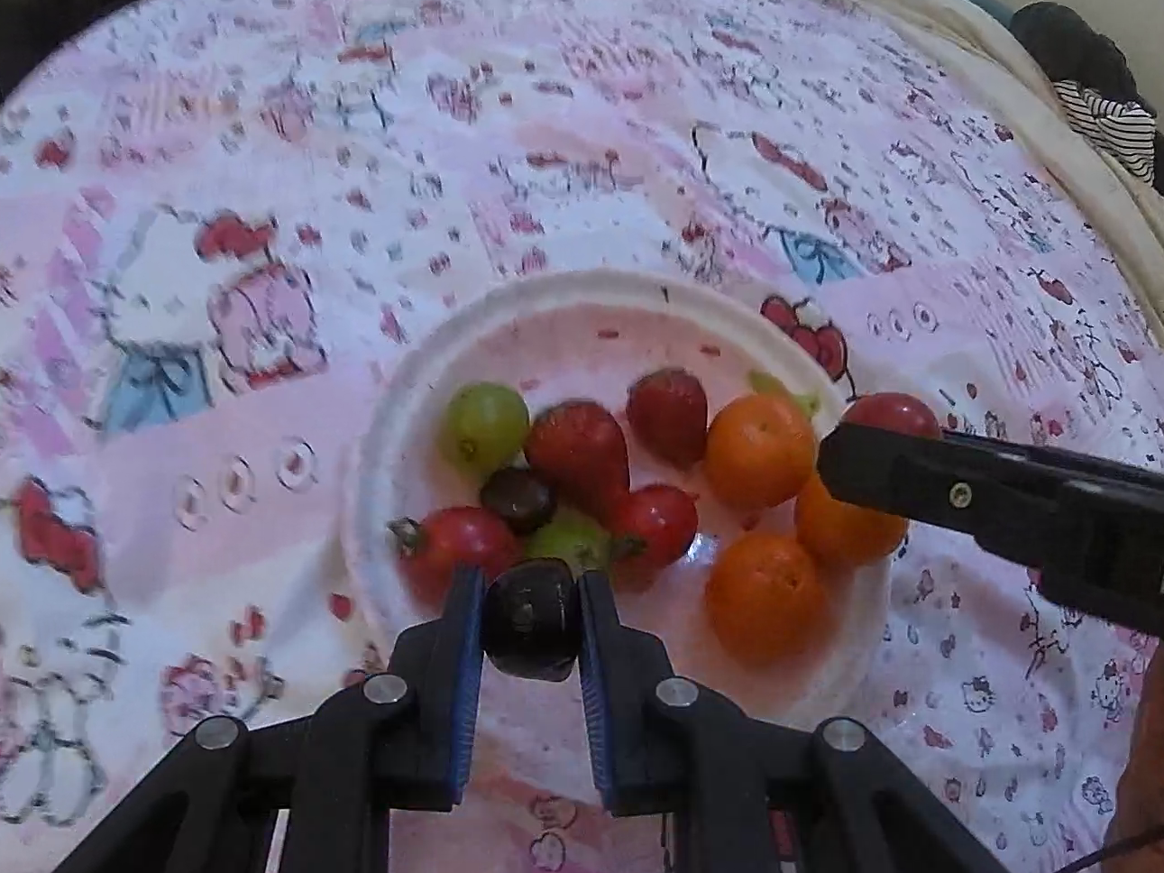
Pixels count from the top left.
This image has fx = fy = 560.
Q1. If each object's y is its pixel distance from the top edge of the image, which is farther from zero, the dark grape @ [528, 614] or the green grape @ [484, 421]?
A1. the dark grape

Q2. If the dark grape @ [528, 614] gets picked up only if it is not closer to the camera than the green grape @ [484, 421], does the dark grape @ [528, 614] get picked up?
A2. no

